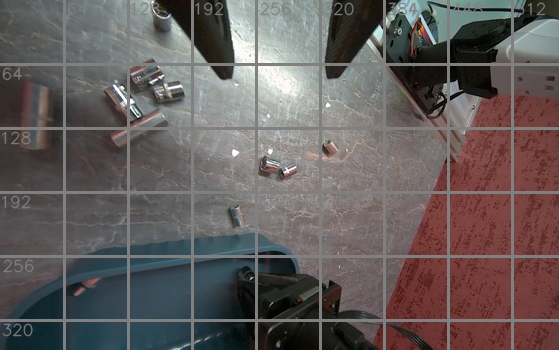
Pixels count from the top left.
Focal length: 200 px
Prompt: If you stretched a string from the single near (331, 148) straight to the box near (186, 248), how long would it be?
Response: 0.231 m

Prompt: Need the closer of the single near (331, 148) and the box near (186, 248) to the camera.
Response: The box

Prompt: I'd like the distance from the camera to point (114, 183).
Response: 0.197 m

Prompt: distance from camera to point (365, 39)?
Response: 0.070 m

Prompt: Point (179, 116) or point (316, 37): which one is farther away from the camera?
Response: Point (316, 37)

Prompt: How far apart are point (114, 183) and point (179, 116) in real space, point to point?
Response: 0.090 m

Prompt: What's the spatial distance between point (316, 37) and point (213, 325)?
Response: 0.399 m

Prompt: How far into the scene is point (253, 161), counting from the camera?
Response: 0.262 m

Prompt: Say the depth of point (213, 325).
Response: 0.271 m

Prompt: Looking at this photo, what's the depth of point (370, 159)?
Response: 0.373 m

